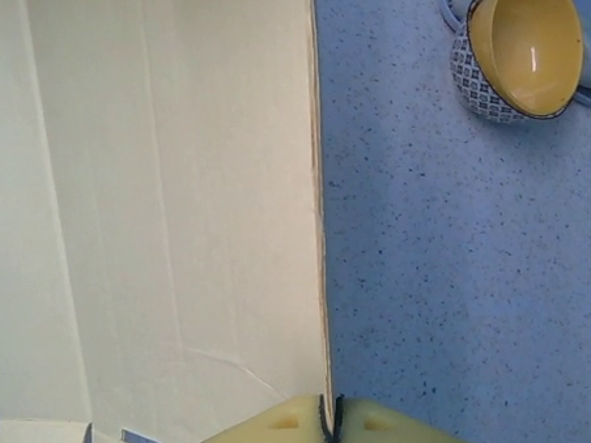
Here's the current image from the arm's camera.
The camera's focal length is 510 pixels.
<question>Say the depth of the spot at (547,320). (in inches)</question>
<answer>16.8</answer>
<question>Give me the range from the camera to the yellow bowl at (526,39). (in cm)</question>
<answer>42.5</answer>
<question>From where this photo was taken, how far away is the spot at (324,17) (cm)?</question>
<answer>42.1</answer>
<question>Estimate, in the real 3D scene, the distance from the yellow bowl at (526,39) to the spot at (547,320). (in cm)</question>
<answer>24.2</answer>
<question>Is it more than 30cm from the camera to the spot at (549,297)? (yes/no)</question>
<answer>Yes</answer>
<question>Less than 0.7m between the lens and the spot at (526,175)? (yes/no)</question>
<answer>Yes</answer>
